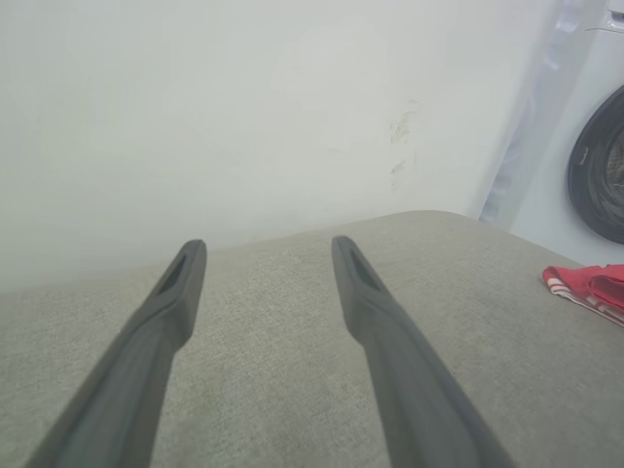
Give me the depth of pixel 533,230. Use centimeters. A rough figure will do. roughly 95 cm
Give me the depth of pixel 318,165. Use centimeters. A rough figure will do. roughly 60 cm
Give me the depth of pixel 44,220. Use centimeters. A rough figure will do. roughly 36 cm
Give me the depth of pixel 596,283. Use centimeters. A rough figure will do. roughly 33 cm
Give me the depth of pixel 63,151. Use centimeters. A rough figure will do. roughly 35 cm
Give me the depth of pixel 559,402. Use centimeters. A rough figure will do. roughly 22 cm
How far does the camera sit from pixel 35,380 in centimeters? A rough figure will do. roughly 17 cm
